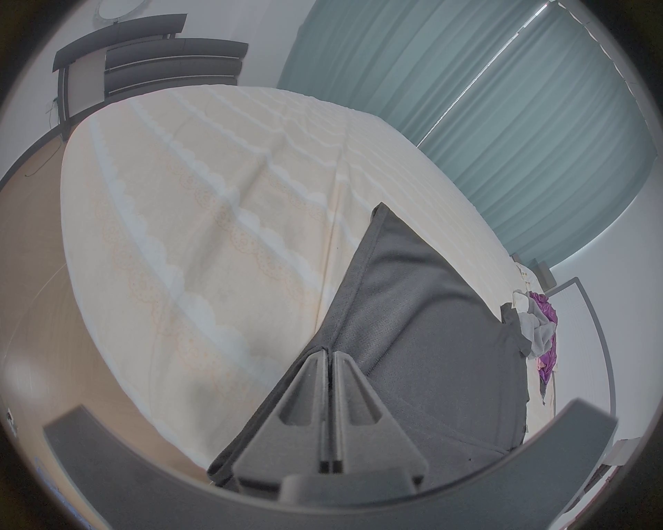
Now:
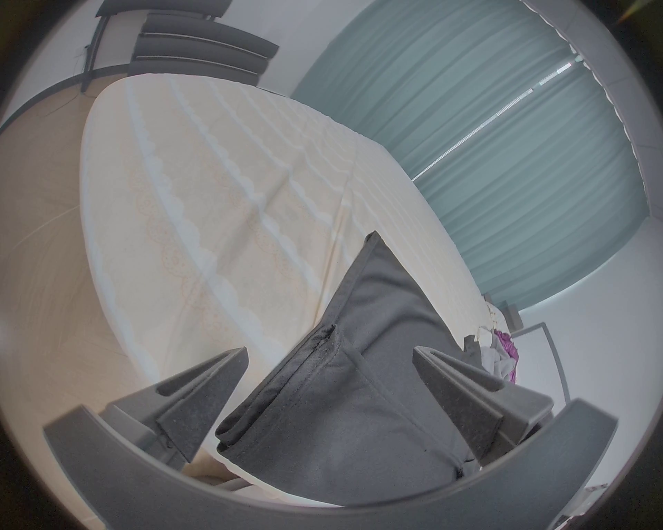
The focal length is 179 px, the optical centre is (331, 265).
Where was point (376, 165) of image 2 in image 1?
[373, 135]
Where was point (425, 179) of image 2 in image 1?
[431, 142]
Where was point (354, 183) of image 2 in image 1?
[350, 155]
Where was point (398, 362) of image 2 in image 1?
[430, 355]
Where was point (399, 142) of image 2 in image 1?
[392, 109]
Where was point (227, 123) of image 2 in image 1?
[192, 125]
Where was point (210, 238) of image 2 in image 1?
[177, 251]
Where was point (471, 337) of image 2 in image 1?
[508, 305]
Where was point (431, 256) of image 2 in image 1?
[452, 222]
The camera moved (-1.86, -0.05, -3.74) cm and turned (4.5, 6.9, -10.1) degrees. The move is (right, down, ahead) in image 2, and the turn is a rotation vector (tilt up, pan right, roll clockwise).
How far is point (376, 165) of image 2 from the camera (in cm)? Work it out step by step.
In image 1: (373, 135)
Lens distortion: too large to triangulate
Depth ≈ 59.1 cm
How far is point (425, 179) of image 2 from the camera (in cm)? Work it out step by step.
In image 1: (431, 142)
Lens distortion: too large to triangulate
Depth ≈ 134.2 cm
